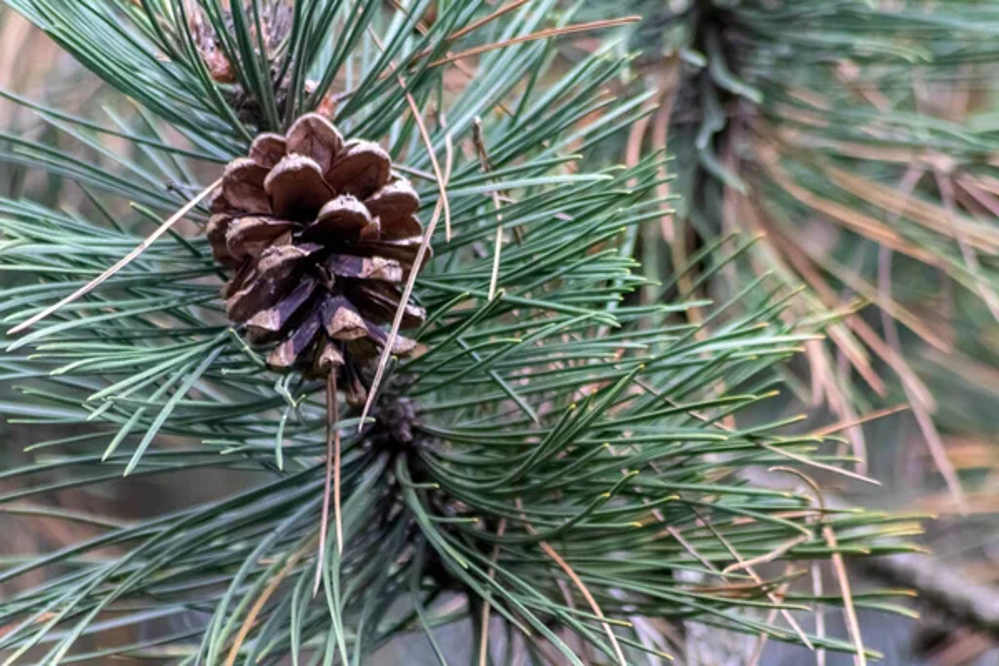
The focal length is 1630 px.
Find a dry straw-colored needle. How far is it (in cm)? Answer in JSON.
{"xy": [120, 263], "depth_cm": 28.3}
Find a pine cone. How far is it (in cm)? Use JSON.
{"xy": [318, 250], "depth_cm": 30.5}
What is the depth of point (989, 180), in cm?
44.9
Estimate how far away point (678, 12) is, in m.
0.442
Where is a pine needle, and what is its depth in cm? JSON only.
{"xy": [330, 478], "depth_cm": 31.5}
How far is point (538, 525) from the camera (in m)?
0.336
